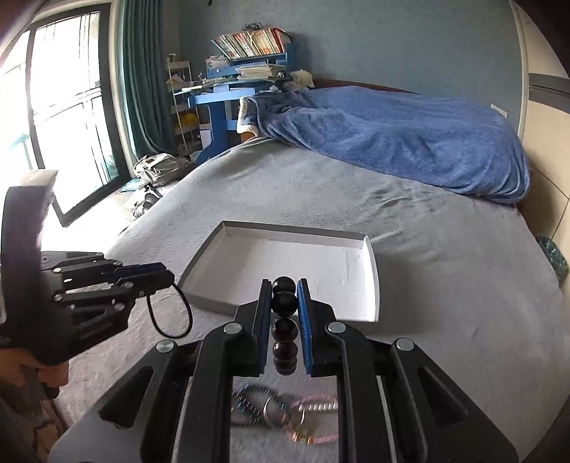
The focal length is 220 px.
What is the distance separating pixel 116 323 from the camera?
100 millimetres

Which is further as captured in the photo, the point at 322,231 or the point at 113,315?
the point at 322,231

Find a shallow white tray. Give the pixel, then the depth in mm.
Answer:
[372, 271], 323 mm

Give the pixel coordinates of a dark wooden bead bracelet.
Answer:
(285, 303)

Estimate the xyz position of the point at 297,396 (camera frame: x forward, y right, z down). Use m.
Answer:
(0.208, 0.018, 0.193)

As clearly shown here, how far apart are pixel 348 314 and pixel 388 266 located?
0.140 meters

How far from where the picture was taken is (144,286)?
15.0 cm

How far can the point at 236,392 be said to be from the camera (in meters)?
0.211

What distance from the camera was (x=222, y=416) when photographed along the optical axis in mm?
38

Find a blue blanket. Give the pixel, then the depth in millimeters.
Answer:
(410, 139), 712 millimeters

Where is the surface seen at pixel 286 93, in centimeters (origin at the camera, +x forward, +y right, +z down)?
(109.6, 2.6, -82.4)

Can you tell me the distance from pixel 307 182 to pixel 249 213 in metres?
0.225

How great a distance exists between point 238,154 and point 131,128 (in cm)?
139.7

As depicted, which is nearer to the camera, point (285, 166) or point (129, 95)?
point (285, 166)

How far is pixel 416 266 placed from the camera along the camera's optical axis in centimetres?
36.7

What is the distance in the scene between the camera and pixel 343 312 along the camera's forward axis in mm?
301

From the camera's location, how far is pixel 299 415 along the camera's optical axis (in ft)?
0.615

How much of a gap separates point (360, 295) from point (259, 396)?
21.5 cm

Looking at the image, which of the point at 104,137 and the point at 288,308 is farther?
the point at 104,137

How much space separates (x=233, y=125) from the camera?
1.767 meters
